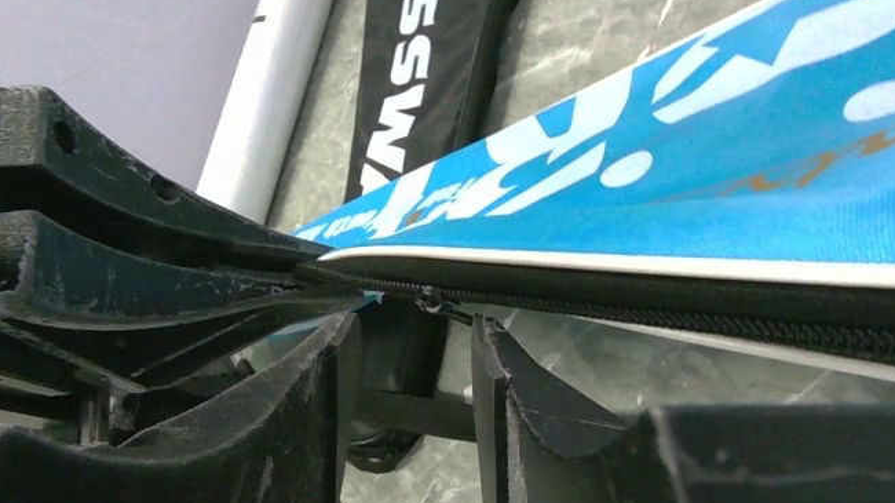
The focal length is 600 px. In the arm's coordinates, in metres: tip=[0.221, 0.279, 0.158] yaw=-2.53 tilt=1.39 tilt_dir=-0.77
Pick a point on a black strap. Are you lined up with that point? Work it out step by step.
Black strap: pixel (434, 416)
Going straight down, the gripper lands at: (688, 408)
Offset right in the image ~ -0.133 m
Offset up in the image ~ 0.011 m
Image right, in the arm's axes = (cos(yaw), sin(yaw)) = (cos(-2.53), sin(-2.53)) = (-0.819, -0.574)
Image up, in the arm's axes = (-sin(yaw), cos(yaw)) = (0.574, -0.819)
Move = offset right * image right + offset up * image up = -0.133 * (-0.819, -0.574) + 0.011 * (0.574, -0.819) = (0.115, 0.067) m
New position = tip + move = (0.221, 0.279) + (0.115, 0.067) = (0.336, 0.346) m
Distance to move = sqrt(0.115**2 + 0.067**2) = 0.133 m
Lined up (within 0.02 m)? 0.133 >= 0.02, so no
